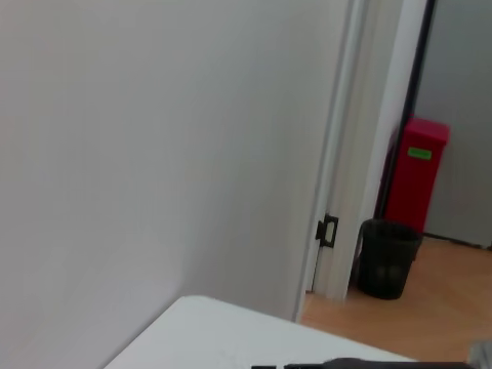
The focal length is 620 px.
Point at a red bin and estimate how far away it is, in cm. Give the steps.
Position in the image: (416, 175)
Opposite edges: (394, 167), (436, 179)
Size in the image = sqrt((436 - 394)**2 + (179 - 167)**2) = 44 px
True size ~ 18.0 cm
Distance from the camera = focal length * true size / size in the image = 620 * 18.0 / 44 = 253.6 cm
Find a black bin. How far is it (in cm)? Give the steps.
Position in the image: (390, 257)
Opposite edges: (369, 295), (396, 221)
Size in the image = sqrt((396 - 369)**2 + (295 - 221)**2) = 79 px
True size ~ 30.4 cm
Distance from the camera = focal length * true size / size in the image = 620 * 30.4 / 79 = 238.6 cm
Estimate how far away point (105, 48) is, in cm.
48.7
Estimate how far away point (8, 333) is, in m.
0.469
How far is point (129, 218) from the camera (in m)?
0.583
